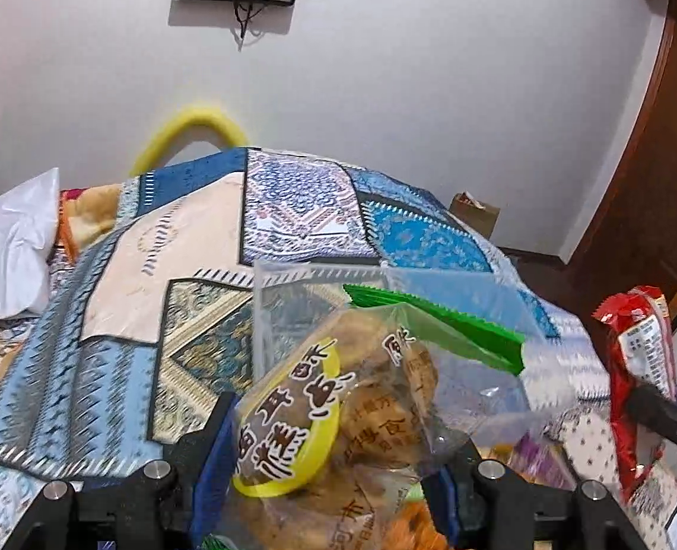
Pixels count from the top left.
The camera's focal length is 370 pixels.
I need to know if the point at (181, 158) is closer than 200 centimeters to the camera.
Yes
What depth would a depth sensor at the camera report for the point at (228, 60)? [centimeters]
107.1 centimeters
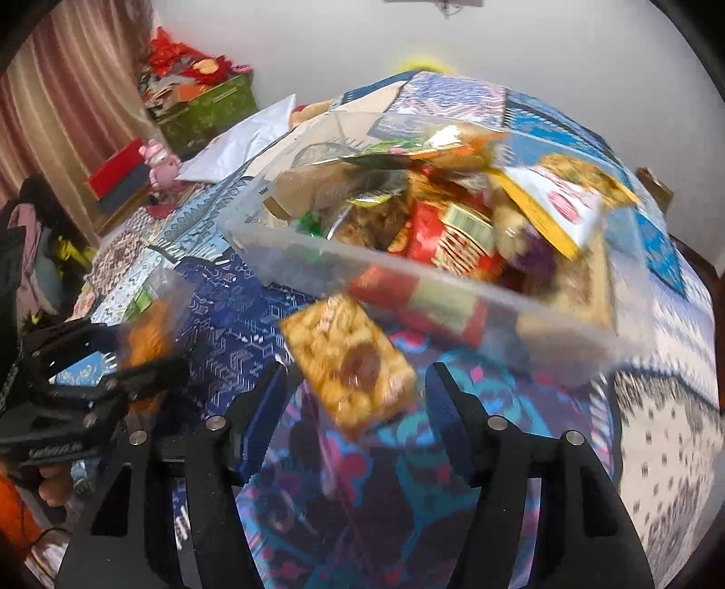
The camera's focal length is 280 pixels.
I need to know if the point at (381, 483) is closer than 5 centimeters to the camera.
No
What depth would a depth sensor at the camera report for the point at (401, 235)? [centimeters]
17.3 centimeters
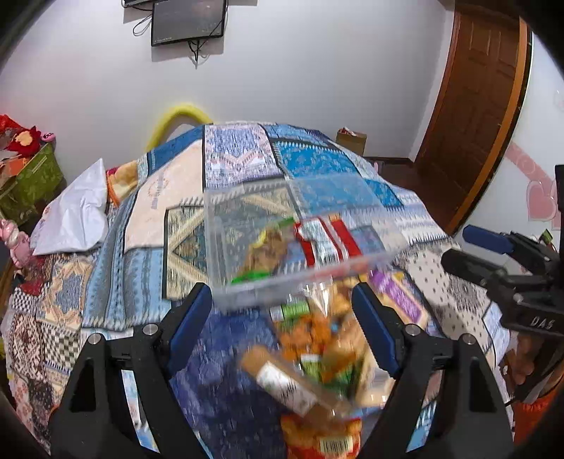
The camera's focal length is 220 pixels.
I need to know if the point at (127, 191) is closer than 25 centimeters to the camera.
No
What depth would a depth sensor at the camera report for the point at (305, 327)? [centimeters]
21.2 centimeters
